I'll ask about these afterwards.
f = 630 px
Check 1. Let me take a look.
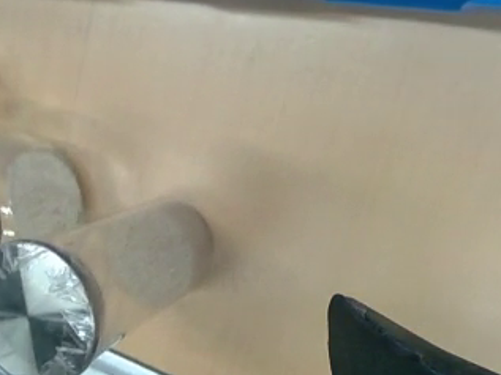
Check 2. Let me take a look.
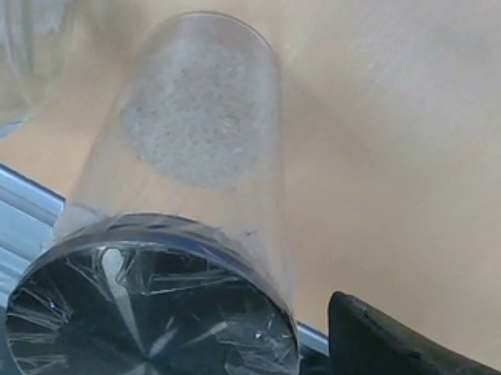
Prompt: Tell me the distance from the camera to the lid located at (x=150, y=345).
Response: roughly 137 mm

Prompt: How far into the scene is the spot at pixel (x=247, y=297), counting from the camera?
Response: roughly 131 mm

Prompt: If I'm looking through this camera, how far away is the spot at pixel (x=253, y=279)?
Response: roughly 130 mm

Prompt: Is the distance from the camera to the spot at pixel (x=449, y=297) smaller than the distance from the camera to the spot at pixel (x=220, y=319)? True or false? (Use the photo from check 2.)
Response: false

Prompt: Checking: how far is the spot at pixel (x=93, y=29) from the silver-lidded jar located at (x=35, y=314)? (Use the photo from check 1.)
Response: roughly 216 mm

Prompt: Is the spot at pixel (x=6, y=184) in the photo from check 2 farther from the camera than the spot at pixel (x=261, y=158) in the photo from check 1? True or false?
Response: false

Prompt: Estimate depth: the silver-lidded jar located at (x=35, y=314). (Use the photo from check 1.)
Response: roughly 264 mm

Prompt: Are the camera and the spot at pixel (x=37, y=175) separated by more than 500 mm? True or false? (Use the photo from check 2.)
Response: false

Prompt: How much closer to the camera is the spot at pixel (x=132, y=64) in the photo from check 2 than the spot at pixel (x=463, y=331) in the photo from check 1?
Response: 96 mm

